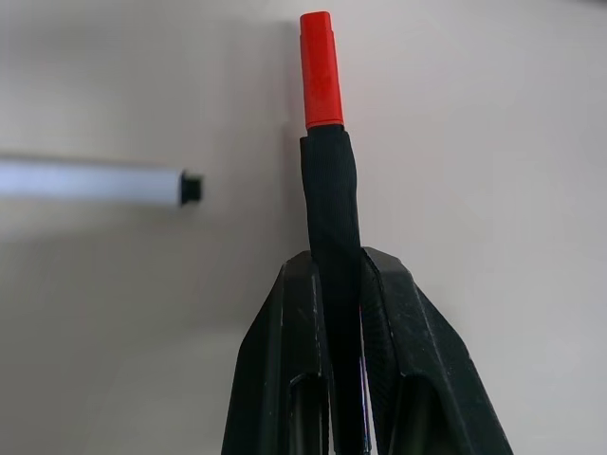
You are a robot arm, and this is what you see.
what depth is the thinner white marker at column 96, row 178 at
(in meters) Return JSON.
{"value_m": 0.097}
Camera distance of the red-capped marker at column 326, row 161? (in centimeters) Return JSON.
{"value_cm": 9.6}
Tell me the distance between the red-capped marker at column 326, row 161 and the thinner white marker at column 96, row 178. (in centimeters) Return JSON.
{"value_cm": 6.0}
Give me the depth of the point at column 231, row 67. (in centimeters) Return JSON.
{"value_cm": 10.6}
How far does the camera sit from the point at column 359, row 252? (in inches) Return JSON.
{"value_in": 3.6}
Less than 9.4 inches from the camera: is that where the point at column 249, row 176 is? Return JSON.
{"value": true}
